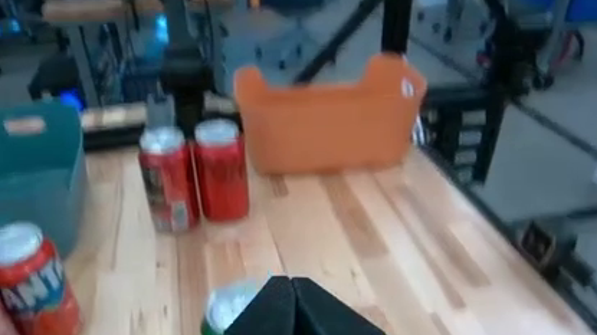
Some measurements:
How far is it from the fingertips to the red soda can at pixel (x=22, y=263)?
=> Around 37.0 centimetres to the red soda can at pixel (x=22, y=263).
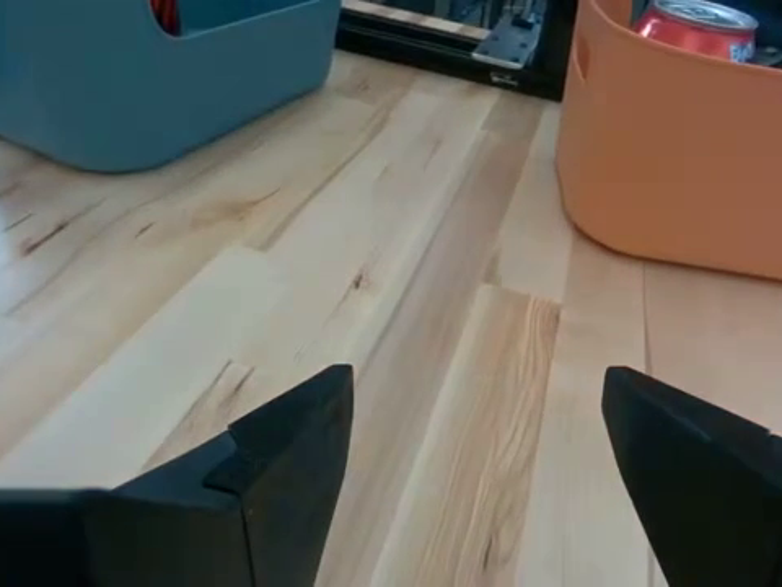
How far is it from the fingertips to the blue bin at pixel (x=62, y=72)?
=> Around 27.8 centimetres to the blue bin at pixel (x=62, y=72).
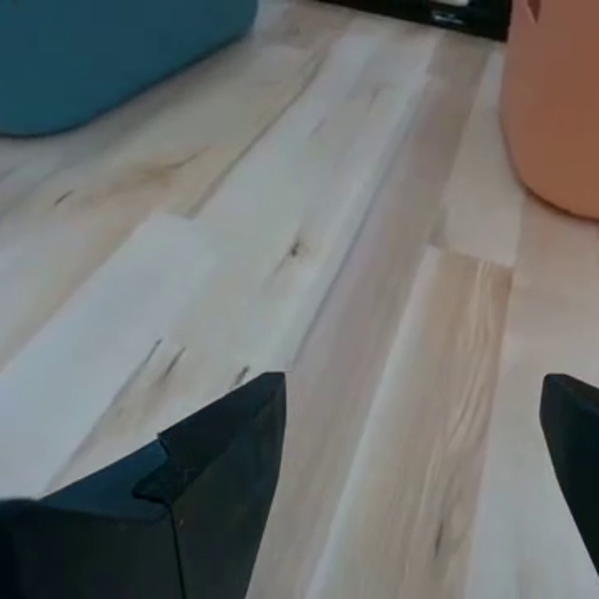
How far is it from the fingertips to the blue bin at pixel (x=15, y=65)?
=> Around 26.9 centimetres to the blue bin at pixel (x=15, y=65).
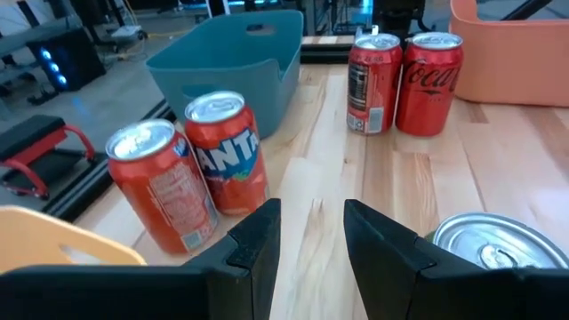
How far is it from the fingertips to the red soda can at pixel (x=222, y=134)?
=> Around 16.1 centimetres to the red soda can at pixel (x=222, y=134).
